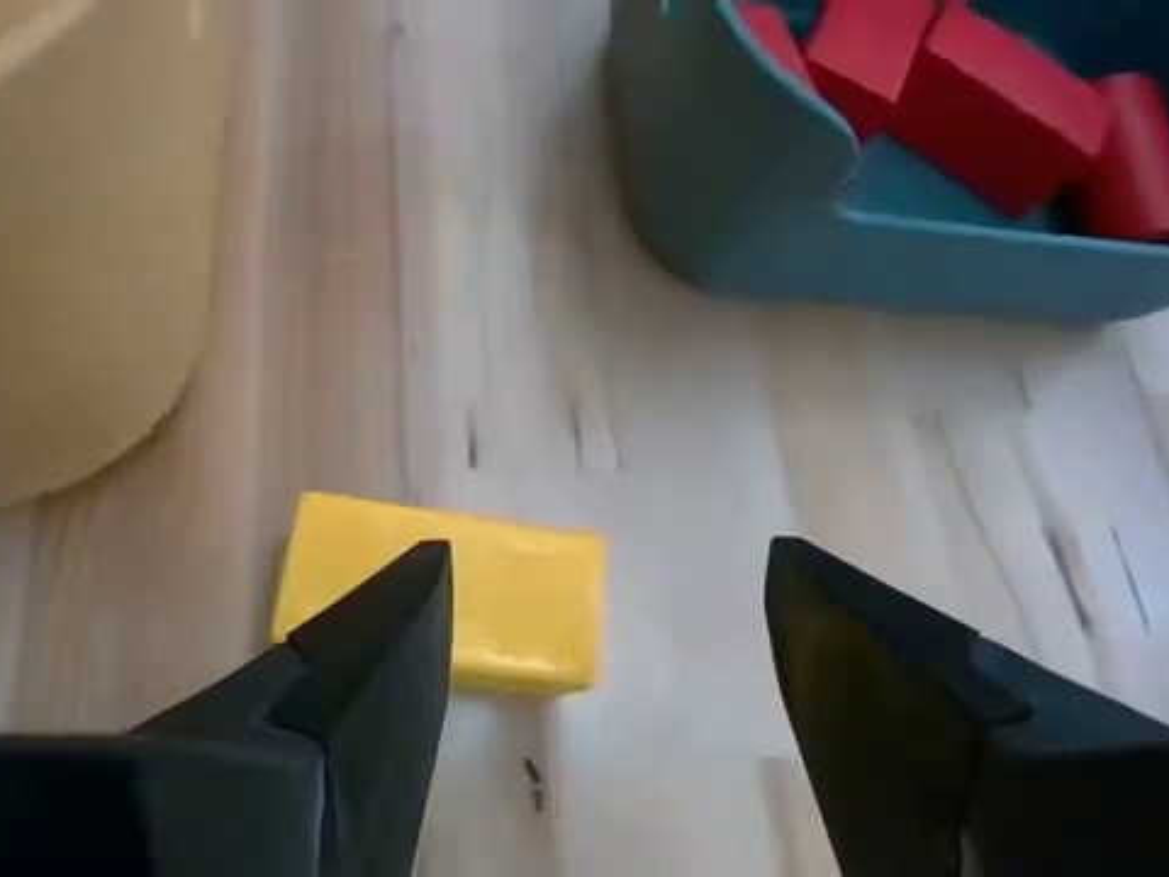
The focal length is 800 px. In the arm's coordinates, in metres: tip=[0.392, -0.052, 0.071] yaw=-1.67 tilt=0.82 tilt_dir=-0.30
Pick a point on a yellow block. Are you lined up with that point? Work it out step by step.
Yellow block: at (529, 605)
Spot straight below the gripper: (537, 643)
Error right in the picture ≈ -0.002 m
Error up in the picture ≈ 0.007 m
Picture right, in the arm's axes = (cos(yaw), sin(yaw)) = (cos(-1.67), sin(-1.67)) = (-0.099, -0.995)
Picture up, in the arm's axes = (-sin(yaw), cos(yaw)) = (0.995, -0.099)
Move = error right × picture right + error up × picture up = -0.002 × (-0.099, -0.995) + 0.007 × (0.995, -0.099) = (0.007, 0.001) m
New position = tip + move = (0.392, -0.052) + (0.007, 0.001) = (0.399, -0.051) m
Length of the move = √(0.007² + 0.001²) = 0.007 m
Lined up (within 0.02 m)? 0.007 < 0.02, so yes
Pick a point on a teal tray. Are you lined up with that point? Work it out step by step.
Teal tray: at (907, 244)
Spot straight below the gripper: (537, 643)
Error right in the picture ≈ 0.084 m
Error up in the picture ≈ 0.092 m
Picture right, in the arm's axes = (cos(yaw), sin(yaw)) = (cos(-1.67), sin(-1.67)) = (-0.099, -0.995)
Picture up, in the arm's axes = (-sin(yaw), cos(yaw)) = (0.995, -0.099)
Move = error right × picture right + error up × picture up = 0.084 × (-0.099, -0.995) + 0.092 × (0.995, -0.099) = (0.083, -0.093) m
New position = tip + move = (0.392, -0.052) + (0.083, -0.093) = (0.475, -0.145) m
Length of the move = √(0.083² + (-0.093)²) = 0.125 m
Lined up (within 0.02 m)? 0.125 ≥ 0.02, so no
